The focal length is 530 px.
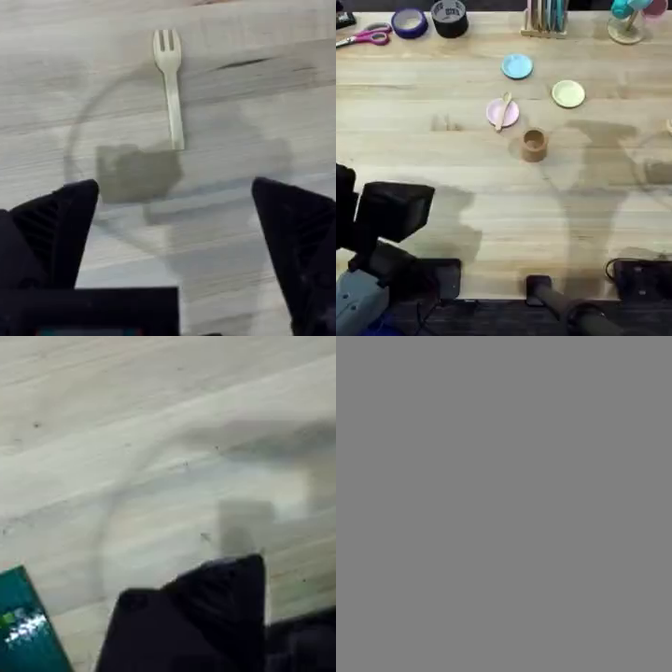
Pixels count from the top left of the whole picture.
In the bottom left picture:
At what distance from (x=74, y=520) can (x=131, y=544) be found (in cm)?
5.1

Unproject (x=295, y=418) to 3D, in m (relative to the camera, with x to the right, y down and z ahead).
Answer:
(0.102, -0.069, 0.417)

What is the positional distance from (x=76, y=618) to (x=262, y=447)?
8.46 inches

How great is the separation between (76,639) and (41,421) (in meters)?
0.18

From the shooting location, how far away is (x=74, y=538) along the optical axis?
46.2cm

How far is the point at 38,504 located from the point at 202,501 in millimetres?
136

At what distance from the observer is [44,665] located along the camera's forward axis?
47.5 centimetres

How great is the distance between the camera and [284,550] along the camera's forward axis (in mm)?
429

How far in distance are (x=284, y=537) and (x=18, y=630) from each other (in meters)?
0.24

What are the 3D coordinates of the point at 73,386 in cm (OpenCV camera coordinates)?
(-7.2, -9.3, 44.9)

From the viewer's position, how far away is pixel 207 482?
43.6cm

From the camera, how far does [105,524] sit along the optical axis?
0.46 metres

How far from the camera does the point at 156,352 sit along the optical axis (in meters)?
0.43

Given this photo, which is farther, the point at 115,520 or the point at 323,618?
the point at 115,520

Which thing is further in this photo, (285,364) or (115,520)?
(115,520)

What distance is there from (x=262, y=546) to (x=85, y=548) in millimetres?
148

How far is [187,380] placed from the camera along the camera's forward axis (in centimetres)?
43.1

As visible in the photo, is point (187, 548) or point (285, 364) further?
point (187, 548)

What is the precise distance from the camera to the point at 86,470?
454 mm

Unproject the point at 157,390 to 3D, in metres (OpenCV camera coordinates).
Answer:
(-0.006, -0.090, 0.436)

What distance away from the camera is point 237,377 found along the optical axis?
0.42 m
